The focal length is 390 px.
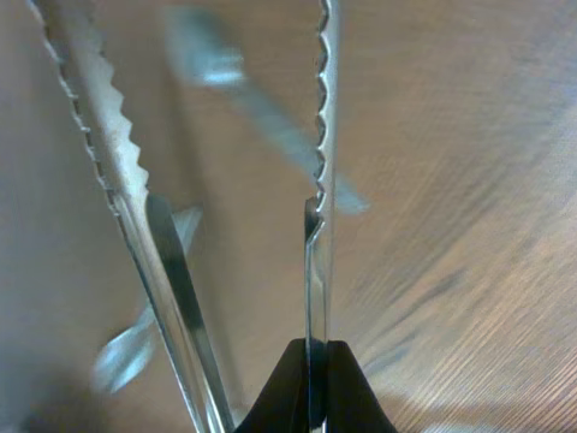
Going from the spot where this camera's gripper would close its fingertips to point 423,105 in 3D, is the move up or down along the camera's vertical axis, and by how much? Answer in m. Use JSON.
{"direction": "up", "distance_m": 0.084}

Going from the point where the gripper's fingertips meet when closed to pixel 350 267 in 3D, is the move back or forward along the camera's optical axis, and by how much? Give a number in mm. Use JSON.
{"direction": "forward", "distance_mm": 110}

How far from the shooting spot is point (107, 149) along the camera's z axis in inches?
9.44

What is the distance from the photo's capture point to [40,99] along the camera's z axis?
248 millimetres

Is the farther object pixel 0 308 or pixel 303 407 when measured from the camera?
pixel 0 308

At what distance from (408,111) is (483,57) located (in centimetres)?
3.7

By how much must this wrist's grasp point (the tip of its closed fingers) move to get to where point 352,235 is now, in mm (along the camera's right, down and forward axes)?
(27, -25, 105)

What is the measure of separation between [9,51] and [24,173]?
0.249ft

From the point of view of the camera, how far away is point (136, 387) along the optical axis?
28.9 centimetres

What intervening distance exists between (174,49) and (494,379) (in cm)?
23.8

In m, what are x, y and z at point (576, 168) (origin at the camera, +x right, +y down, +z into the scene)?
(0.122, -0.020, 0.156)

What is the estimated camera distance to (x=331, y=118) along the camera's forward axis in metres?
0.187

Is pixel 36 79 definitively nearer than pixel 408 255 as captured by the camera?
No

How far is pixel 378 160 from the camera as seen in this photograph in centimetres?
18.5

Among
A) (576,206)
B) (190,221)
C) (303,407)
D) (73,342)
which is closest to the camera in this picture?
(303,407)

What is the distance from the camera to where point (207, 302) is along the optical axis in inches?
9.64

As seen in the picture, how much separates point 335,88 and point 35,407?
1.173ft

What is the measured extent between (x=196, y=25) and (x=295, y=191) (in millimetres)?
97

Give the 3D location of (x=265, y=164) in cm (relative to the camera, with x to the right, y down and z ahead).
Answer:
(-1.2, -2.7, 20.6)

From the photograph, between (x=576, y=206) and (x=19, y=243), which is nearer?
(x=576, y=206)

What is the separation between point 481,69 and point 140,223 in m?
0.205

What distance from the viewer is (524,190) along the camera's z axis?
0.165 meters

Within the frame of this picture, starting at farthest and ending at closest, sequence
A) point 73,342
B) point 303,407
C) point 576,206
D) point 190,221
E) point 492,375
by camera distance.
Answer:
point 73,342, point 190,221, point 492,375, point 576,206, point 303,407

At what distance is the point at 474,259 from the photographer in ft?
0.593

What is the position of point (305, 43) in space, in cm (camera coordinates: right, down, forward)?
(0.8, -8.1, 18.2)

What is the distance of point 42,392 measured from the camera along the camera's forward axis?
330 mm

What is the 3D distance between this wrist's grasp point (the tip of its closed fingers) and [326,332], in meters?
0.131
